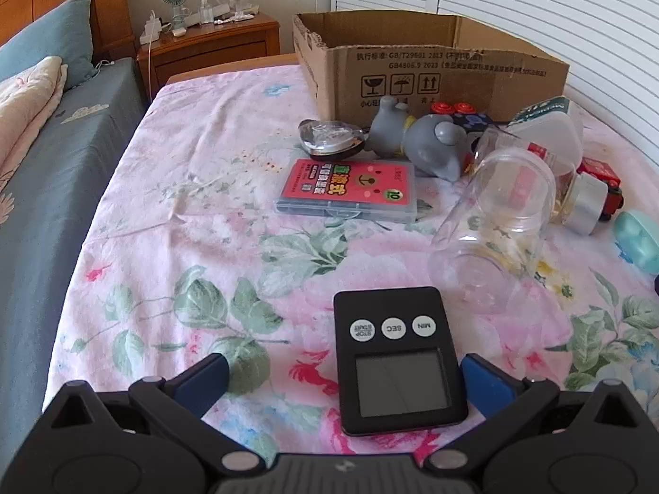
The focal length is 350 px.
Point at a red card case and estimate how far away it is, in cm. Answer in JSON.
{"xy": [348, 186], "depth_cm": 21.9}
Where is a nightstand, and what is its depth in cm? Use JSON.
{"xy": [215, 47], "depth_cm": 91.0}
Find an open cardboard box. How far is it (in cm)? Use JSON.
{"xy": [431, 75], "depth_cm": 25.1}
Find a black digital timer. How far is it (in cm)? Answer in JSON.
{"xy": [398, 359], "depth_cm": 14.6}
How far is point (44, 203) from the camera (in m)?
0.381
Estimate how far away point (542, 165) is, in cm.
17.4
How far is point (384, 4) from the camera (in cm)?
91.1
